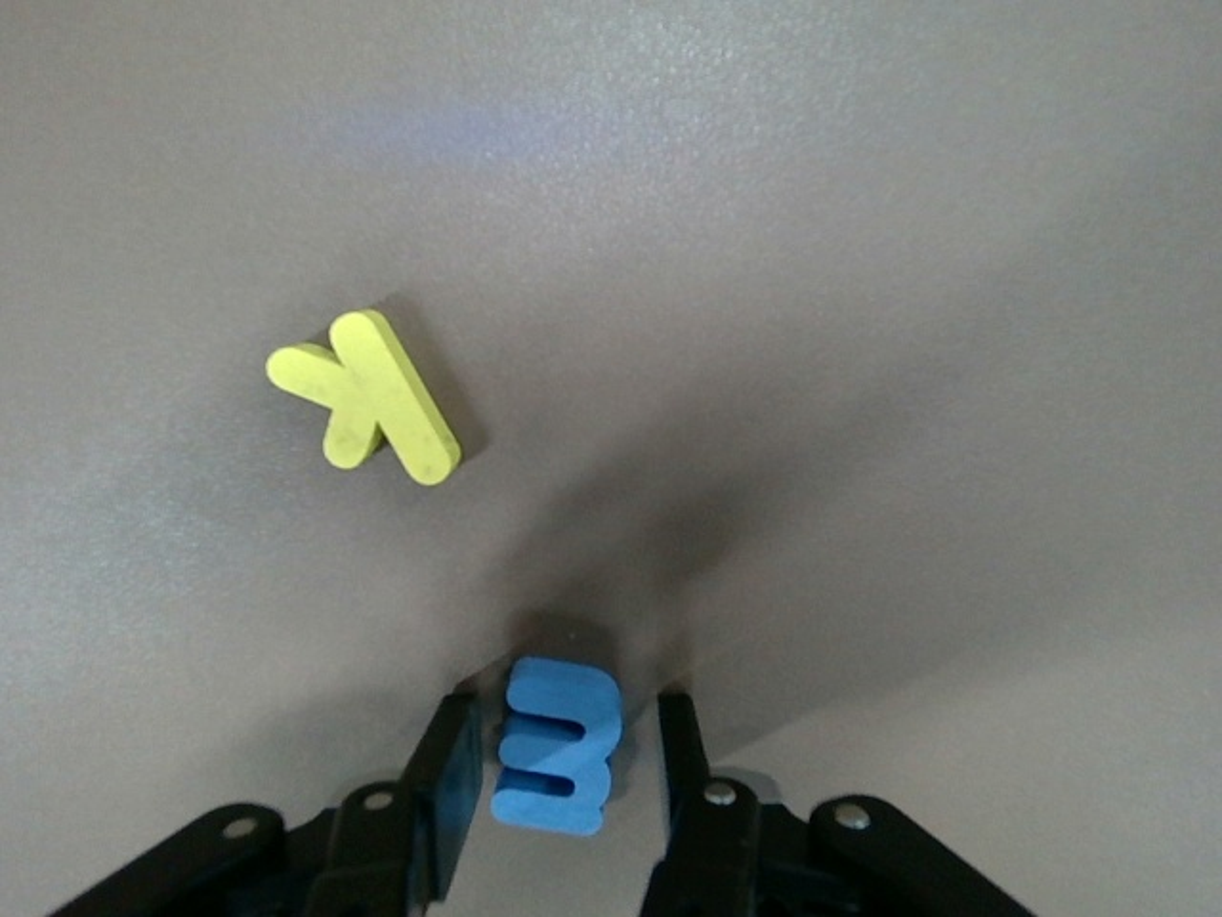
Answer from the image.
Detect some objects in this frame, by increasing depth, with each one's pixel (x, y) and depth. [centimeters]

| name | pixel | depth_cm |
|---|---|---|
| yellow foam letter | [371, 388] | 13.1 |
| blue foam letter m | [564, 725] | 15.5 |

